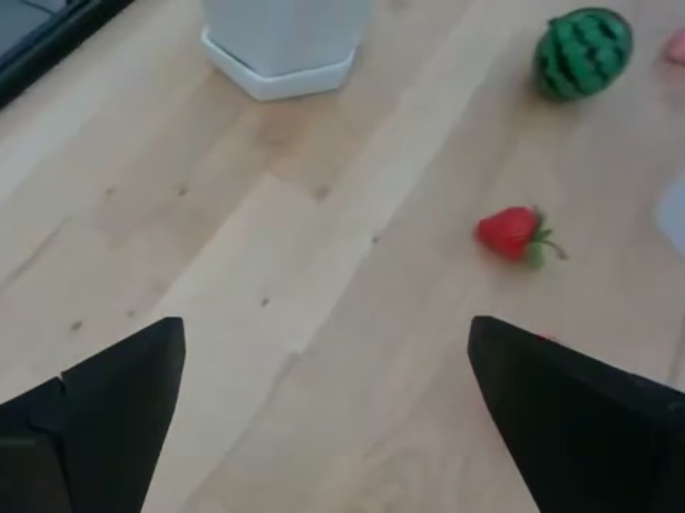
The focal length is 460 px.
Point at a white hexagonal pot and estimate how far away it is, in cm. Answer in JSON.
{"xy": [280, 43], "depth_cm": 31.5}
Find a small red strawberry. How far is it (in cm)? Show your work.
Position in the image: (511, 232)
Endpoints: (502, 211), (533, 266)
Span in the image = sqrt((533 - 502)^2 + (266 - 211)^2) = 63 px
True span: about 4.3 cm
Distance = focal length * true span / span in the image = 460 * 4.3 / 63 = 31.4 cm
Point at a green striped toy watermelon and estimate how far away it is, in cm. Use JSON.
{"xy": [585, 47], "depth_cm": 32.6}
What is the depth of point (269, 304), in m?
0.294
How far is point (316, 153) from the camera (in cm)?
34.5
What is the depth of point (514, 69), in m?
0.383
